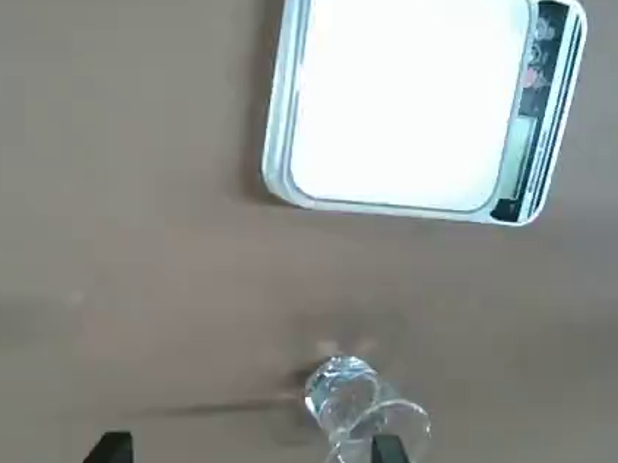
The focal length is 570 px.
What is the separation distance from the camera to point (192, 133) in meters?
0.324

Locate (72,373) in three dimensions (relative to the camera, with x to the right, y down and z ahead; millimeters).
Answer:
(-141, 85, 326)

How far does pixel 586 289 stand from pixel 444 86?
0.739ft

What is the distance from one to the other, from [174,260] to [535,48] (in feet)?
0.858

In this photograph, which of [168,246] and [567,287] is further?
[567,287]

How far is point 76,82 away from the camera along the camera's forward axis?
11.73 inches

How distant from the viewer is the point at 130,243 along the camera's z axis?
0.324 m

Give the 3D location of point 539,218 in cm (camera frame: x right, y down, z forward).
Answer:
(16.9, -0.9, 42.4)

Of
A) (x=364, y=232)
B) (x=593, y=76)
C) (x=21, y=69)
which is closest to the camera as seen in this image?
(x=21, y=69)

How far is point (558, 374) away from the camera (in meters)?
0.465

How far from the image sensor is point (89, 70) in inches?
11.78

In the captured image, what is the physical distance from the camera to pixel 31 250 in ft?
1.002

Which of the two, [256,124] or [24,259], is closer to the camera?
[24,259]

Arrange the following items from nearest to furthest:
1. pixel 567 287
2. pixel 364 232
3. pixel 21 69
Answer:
pixel 21 69 < pixel 364 232 < pixel 567 287

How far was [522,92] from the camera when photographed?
14.69 inches

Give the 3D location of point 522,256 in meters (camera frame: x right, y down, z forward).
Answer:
(0.158, 0.019, 0.426)

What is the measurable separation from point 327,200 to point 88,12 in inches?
6.30

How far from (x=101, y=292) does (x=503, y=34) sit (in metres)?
0.280

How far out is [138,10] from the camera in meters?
0.302

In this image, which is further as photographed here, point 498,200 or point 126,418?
point 498,200

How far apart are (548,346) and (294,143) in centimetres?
28.3

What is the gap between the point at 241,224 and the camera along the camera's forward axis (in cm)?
34.5

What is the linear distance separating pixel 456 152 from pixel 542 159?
0.262ft
